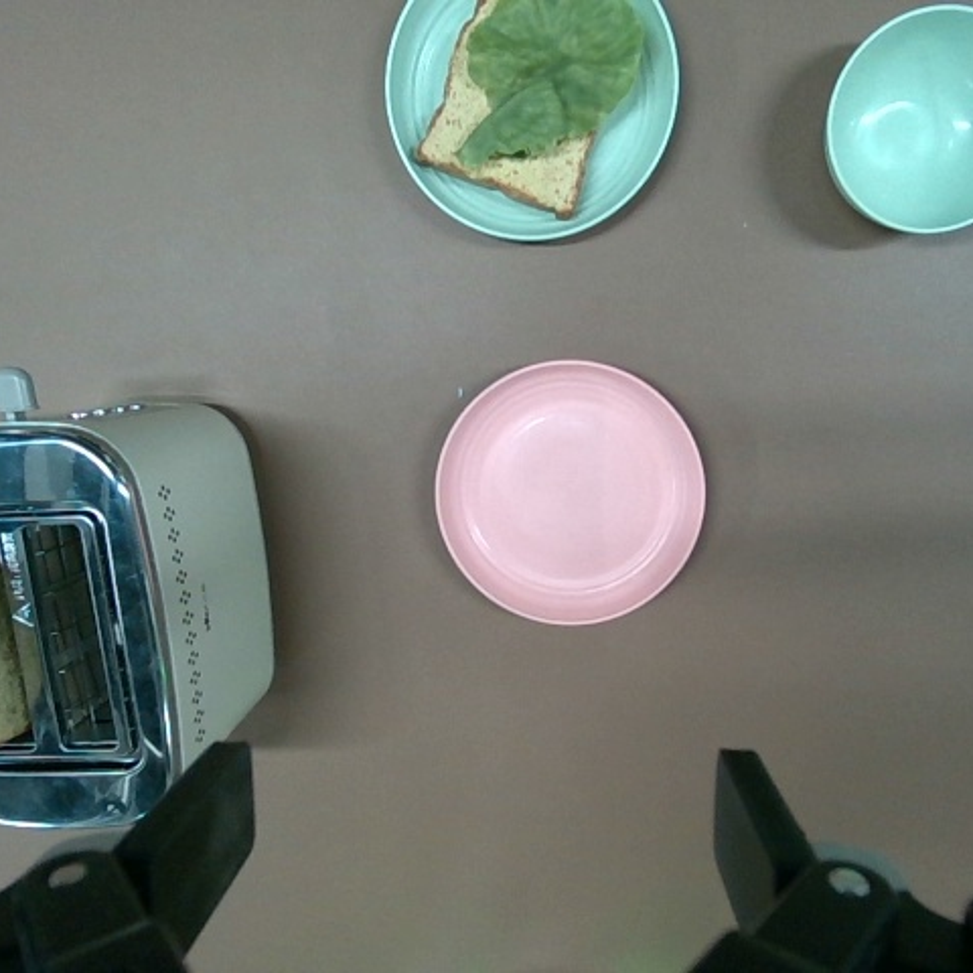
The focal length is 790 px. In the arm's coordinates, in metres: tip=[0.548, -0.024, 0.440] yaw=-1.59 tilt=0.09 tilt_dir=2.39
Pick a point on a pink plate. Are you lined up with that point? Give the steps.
Pink plate: pixel (572, 475)
Spot straight below the gripper: (556, 488)
Offset right in the image ≈ 0.013 m
Offset up in the image ≈ 0.010 m
Image right, in the arm's axes = (cos(yaw), sin(yaw)) = (cos(-1.59), sin(-1.59)) = (-0.019, -1.000)
Image up, in the arm's axes = (-sin(yaw), cos(yaw)) = (1.000, -0.019)
Move = offset right × image right + offset up × image up = 0.013 × (-0.019, -1.000) + 0.010 × (1.000, -0.019) = (0.010, -0.013) m
Target = tip + move = (0.548, -0.024) + (0.010, -0.013) = (0.558, -0.037) m
Length of the move = √(0.010² + (-0.013)²) = 0.016 m
Lined up (within 0.02 m)? 0.016 < 0.02, so yes
